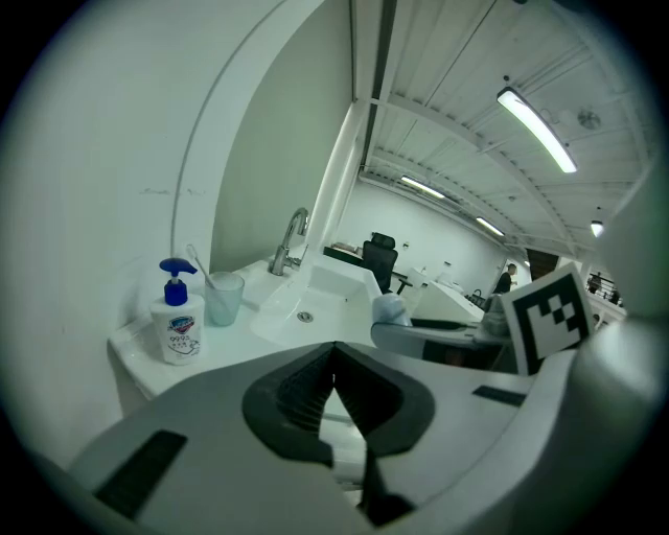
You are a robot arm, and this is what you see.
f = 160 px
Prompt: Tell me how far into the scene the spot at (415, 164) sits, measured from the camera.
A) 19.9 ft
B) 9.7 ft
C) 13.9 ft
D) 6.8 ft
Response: B

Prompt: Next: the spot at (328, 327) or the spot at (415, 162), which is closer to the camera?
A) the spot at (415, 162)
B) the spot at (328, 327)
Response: B

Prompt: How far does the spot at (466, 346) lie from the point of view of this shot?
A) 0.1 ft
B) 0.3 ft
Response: B

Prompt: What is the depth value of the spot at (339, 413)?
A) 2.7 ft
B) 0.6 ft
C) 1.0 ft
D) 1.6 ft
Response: B

